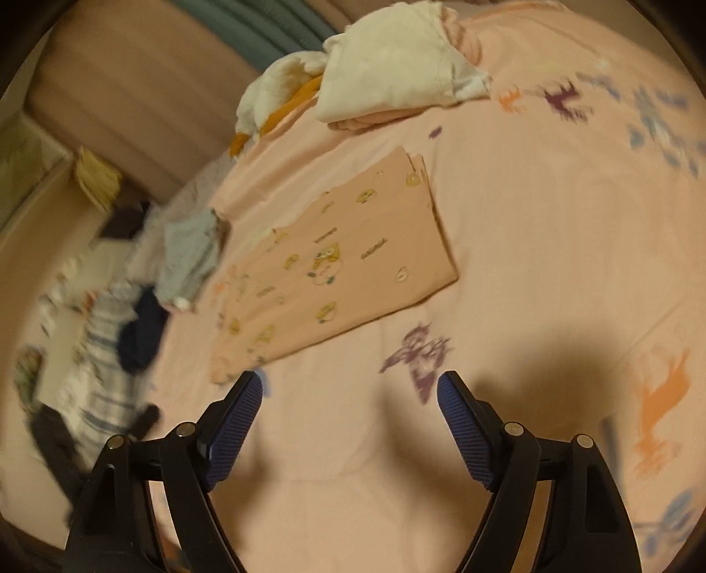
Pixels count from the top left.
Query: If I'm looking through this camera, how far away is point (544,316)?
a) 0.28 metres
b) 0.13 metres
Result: b
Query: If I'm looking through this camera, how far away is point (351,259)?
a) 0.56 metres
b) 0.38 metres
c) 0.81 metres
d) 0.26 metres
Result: d
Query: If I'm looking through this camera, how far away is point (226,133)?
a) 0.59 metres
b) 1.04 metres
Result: b
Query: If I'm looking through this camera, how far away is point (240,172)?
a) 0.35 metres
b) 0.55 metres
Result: b
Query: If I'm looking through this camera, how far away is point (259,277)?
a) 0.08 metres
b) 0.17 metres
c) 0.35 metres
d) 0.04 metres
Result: c
